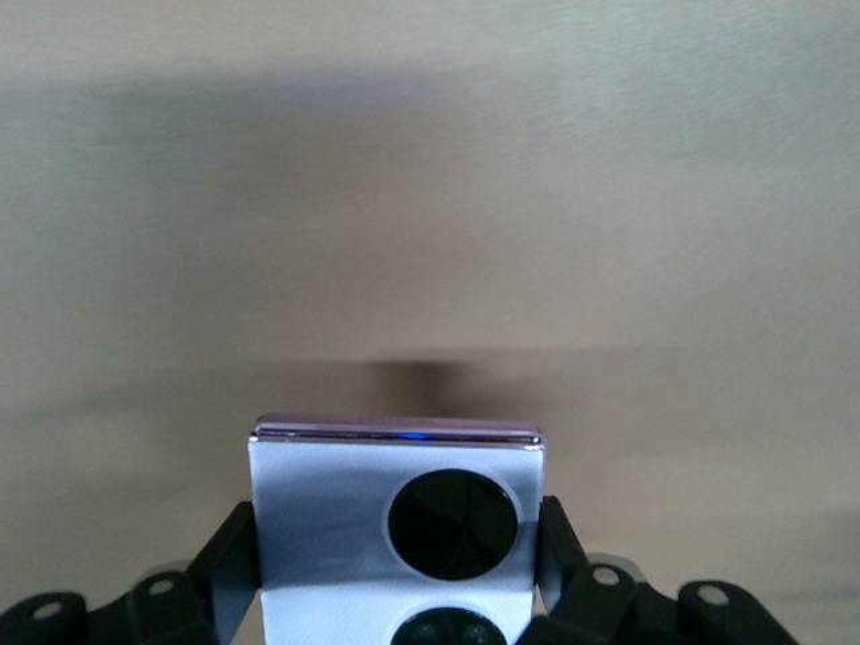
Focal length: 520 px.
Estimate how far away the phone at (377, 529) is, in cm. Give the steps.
True size ≈ 6.9 cm
Edges: (257, 529), (536, 529)
Size in pixels = 536 - 257 = 279 px
Distance = focal length × true size / size in pixels = 520 × 6.9 / 279 = 12.9 cm
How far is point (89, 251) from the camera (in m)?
0.156
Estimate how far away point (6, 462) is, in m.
0.186
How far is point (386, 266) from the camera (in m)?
0.161
